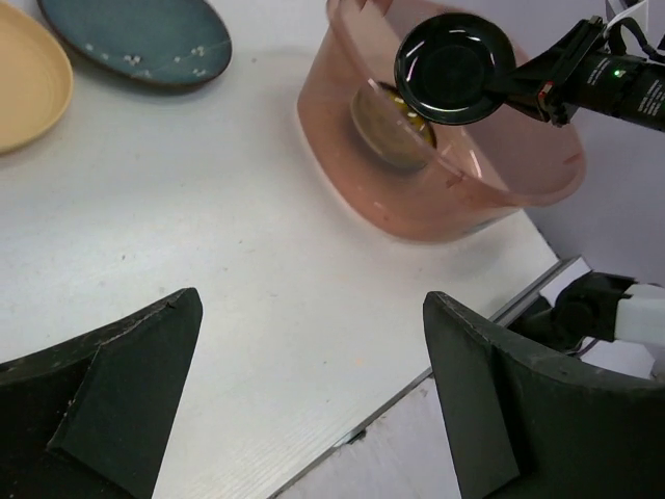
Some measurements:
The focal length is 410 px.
Could you work out how far sideways the hand needs to shift to line up with the yellow plate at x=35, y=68? Round it. 29 centimetres to the left.
The yellow plate — how far ahead of the fingertips along the approach axis? Round it. 31 centimetres.
